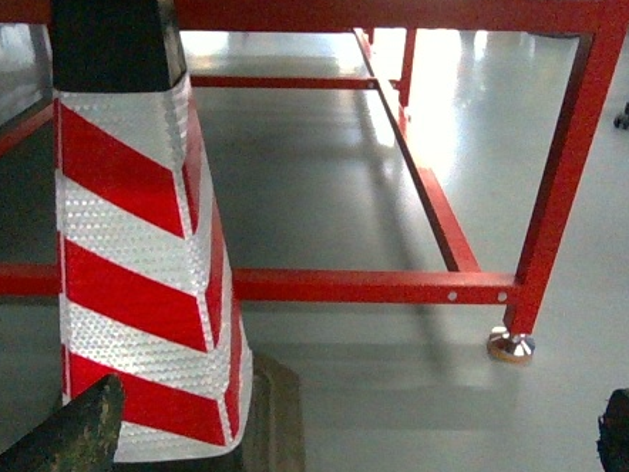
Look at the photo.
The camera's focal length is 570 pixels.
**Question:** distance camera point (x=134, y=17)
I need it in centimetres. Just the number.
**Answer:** 47.8

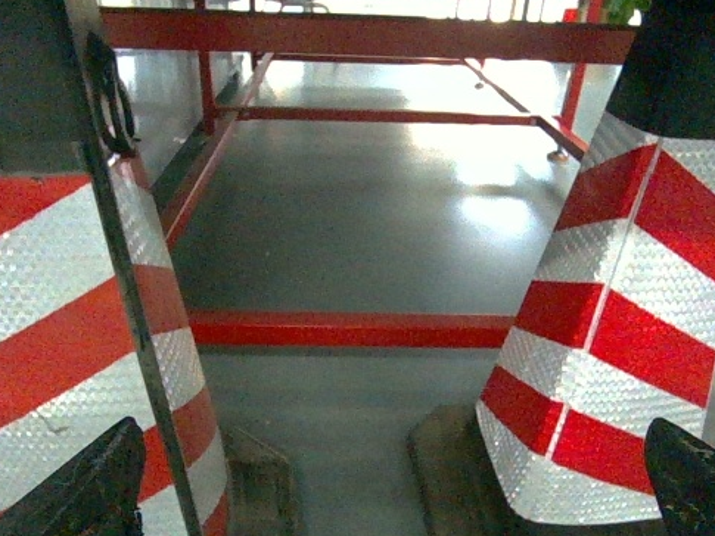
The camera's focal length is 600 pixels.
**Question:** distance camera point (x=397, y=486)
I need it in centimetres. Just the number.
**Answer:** 80.9

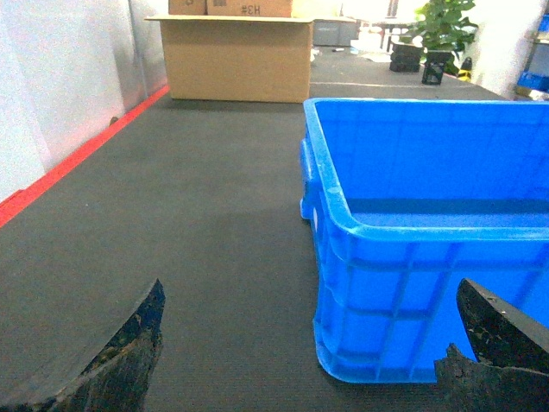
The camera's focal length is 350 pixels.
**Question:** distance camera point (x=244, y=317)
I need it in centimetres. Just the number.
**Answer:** 37.1

